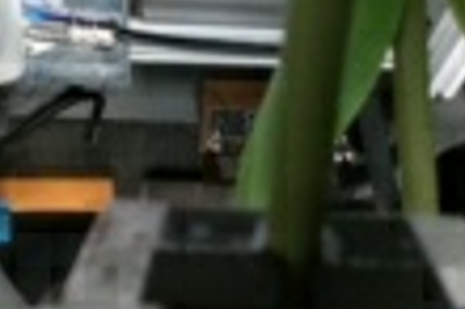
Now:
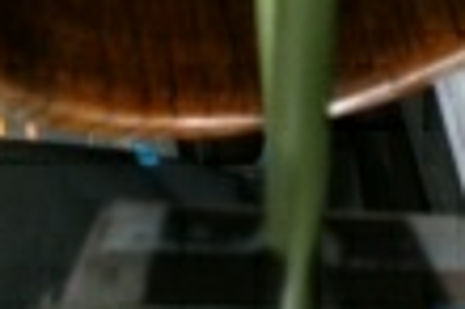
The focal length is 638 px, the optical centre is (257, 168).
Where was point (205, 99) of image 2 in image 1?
out of view
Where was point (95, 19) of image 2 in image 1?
out of view
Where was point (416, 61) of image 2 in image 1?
out of view
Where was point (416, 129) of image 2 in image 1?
out of view
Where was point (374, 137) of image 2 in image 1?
out of view
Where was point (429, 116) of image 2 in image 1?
out of view
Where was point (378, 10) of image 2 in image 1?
out of view
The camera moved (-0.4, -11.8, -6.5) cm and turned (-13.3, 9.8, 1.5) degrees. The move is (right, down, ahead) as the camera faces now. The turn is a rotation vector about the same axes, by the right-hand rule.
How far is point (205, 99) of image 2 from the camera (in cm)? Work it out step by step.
Match in image 1: out of view, so can't triangulate
Estimated depth ~ 10.6 cm
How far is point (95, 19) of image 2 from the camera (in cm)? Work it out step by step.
Match in image 1: out of view, so can't triangulate
Estimated depth ~ 10.2 cm
